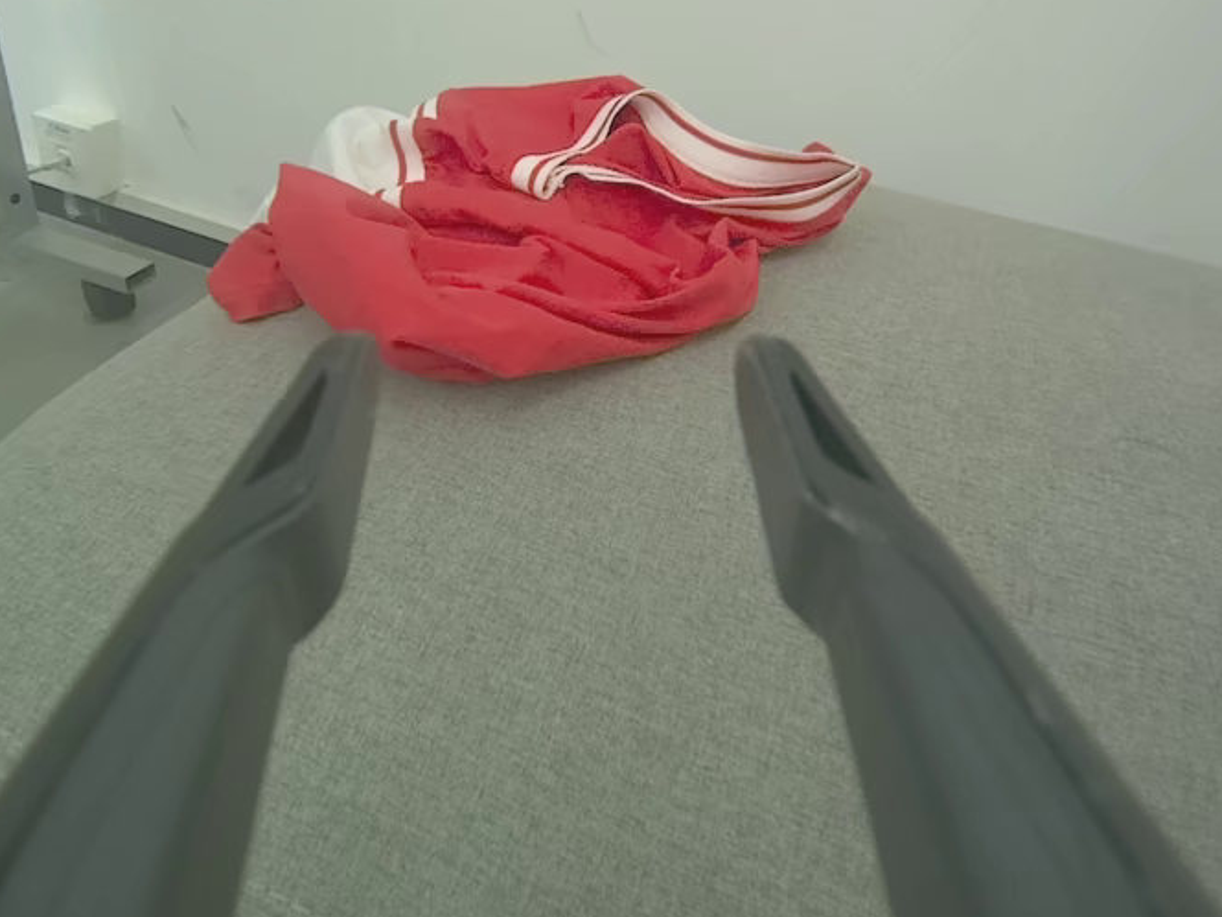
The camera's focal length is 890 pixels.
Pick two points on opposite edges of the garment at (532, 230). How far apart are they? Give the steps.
True size ≈ 28.2 cm
Endpoints: (227, 255), (853, 204)
Size in the image = √((853 - 227)² + (255 - 204)²) = 628 px
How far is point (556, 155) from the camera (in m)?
0.417
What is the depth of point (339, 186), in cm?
35.8
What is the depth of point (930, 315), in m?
0.374
